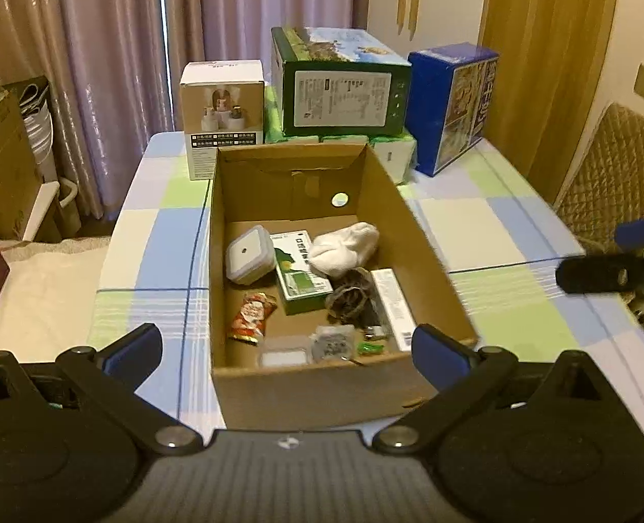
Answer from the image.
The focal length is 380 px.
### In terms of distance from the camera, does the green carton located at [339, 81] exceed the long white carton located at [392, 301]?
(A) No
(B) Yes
B

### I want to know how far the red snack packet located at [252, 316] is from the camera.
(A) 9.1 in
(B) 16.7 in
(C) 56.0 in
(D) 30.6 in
B

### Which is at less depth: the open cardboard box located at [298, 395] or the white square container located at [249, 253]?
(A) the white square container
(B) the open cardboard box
B

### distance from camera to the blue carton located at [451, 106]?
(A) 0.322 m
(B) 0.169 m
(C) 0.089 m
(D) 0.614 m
D

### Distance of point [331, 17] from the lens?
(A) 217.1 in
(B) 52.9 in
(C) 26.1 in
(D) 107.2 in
B

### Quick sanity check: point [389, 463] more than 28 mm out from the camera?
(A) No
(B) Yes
B

